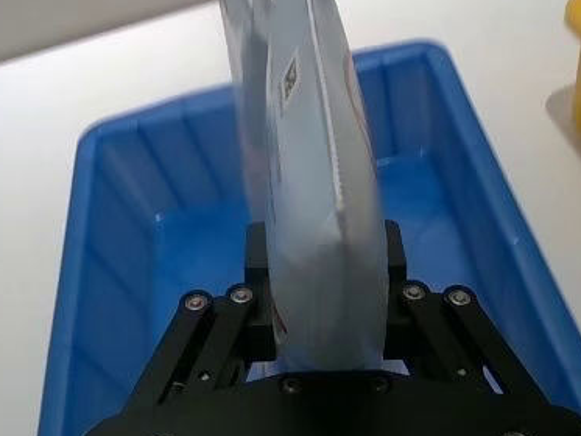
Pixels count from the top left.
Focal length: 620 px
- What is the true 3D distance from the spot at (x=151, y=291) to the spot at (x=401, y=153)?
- 146 mm
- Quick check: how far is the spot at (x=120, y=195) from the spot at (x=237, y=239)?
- 63 mm
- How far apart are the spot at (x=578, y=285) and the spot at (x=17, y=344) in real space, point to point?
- 270 mm
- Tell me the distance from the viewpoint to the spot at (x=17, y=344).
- 314 mm
